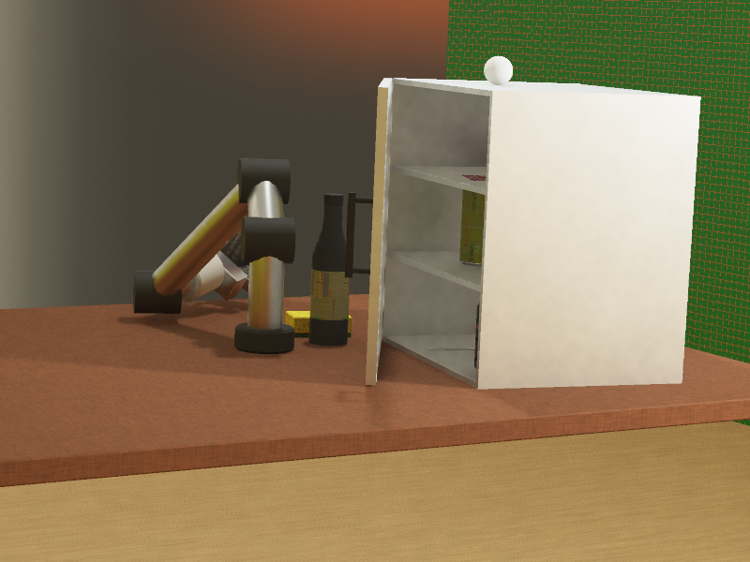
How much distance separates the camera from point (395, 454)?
622.7cm

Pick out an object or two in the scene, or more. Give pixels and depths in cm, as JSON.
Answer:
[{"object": "ball", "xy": [498, 70], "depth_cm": 277.9}]

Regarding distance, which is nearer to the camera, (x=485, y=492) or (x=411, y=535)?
(x=411, y=535)

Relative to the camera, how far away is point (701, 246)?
7092mm

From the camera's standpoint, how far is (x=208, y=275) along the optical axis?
3.125 meters

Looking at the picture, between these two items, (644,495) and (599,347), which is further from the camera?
(644,495)

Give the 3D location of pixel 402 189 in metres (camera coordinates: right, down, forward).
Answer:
(0.043, -0.142, 2.943)

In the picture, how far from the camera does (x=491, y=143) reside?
2.565 meters

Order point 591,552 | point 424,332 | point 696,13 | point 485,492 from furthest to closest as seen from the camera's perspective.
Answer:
point 696,13, point 485,492, point 591,552, point 424,332

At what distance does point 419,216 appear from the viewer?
2959mm

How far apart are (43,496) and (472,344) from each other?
2.857 m

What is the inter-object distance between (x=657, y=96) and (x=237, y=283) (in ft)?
2.808

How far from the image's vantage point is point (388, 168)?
2901 mm

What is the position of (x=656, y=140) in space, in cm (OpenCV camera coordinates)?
(39.4, -19.8, 264.9)

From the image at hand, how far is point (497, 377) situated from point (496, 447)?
381.5cm

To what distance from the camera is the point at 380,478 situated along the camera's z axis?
590.0 cm

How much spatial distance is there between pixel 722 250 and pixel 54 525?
9.597ft

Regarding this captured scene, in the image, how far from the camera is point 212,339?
114.90 inches
